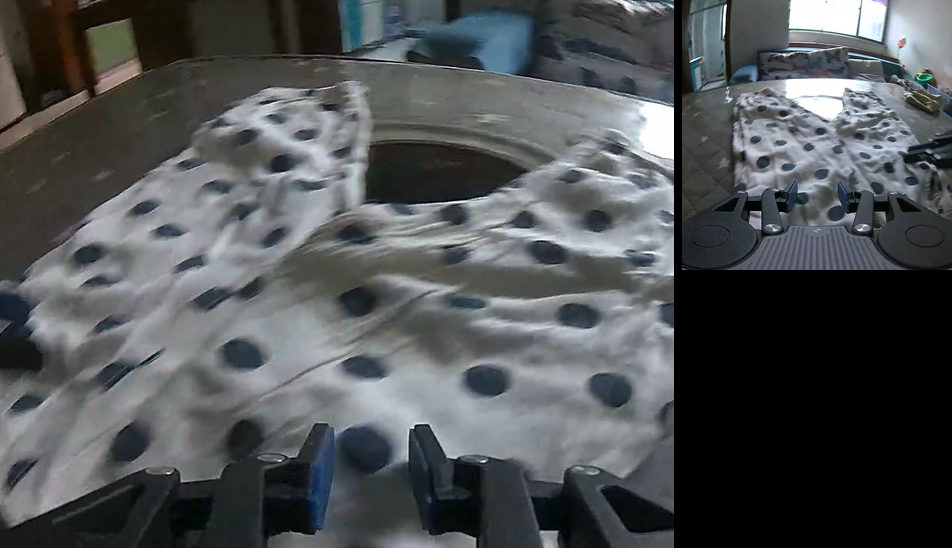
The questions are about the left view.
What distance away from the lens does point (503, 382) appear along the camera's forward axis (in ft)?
0.647

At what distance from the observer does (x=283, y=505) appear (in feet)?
0.277

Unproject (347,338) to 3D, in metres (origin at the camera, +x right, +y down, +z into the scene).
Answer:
(0.005, 0.029, 0.228)

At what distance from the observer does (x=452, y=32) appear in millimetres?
1276

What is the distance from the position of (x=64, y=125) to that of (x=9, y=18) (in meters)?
4.239

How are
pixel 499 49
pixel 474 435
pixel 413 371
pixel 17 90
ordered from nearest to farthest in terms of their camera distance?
pixel 474 435 → pixel 413 371 → pixel 499 49 → pixel 17 90

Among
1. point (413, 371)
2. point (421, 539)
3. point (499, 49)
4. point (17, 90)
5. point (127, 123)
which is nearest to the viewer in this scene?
point (421, 539)

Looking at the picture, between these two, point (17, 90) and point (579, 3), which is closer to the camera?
point (579, 3)

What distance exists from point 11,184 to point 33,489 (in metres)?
0.416

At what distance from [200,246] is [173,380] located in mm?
117

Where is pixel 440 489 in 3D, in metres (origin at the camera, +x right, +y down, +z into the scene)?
(0.019, 0.040, 0.088)

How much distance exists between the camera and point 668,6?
4.168ft

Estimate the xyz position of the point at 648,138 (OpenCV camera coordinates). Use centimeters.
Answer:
(27.2, -12.6, 37.9)

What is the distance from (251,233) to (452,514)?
9.82 inches

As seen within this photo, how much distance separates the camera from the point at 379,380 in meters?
0.202

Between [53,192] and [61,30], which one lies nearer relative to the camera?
[53,192]

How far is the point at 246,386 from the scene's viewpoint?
202mm

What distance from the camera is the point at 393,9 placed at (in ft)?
11.379

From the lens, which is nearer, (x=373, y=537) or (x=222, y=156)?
(x=373, y=537)

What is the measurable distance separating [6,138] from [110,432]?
3973 mm

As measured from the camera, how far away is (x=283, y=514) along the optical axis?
8.4 centimetres

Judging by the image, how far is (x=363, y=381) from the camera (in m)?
0.201

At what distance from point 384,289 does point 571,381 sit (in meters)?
0.100
